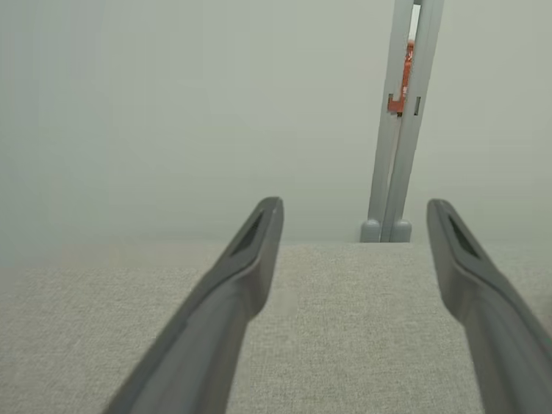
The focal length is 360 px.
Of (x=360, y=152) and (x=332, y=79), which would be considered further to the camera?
(x=360, y=152)

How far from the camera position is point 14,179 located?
729 millimetres

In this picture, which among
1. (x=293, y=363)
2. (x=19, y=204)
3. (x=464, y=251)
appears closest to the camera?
(x=464, y=251)

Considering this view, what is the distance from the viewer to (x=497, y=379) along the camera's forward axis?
0.187 ft

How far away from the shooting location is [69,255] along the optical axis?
0.436 m

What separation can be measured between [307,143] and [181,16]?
0.938ft

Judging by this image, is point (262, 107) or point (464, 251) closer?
point (464, 251)

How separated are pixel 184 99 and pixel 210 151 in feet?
0.324

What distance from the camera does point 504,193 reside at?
27.07 inches

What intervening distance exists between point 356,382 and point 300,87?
1.625 feet

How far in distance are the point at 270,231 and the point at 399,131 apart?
623mm

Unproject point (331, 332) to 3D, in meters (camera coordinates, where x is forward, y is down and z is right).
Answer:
(0.301, 0.105, 0.047)

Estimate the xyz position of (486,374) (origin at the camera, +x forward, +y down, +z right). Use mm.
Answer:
(62, 32, 39)

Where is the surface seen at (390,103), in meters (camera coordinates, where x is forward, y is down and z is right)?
(0.624, -0.189, 0.209)

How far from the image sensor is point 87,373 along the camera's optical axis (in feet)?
0.930

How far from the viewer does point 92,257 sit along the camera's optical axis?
1.406 feet

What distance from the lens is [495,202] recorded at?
0.699 m

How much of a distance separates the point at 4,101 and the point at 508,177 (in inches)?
36.76

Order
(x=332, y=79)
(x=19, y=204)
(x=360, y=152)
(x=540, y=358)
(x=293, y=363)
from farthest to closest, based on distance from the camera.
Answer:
(x=19, y=204) → (x=360, y=152) → (x=332, y=79) → (x=293, y=363) → (x=540, y=358)

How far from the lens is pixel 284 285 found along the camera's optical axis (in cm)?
36.0

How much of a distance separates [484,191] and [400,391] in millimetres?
586

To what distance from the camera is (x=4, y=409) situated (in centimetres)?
26.4

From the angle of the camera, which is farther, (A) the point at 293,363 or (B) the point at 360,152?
(B) the point at 360,152
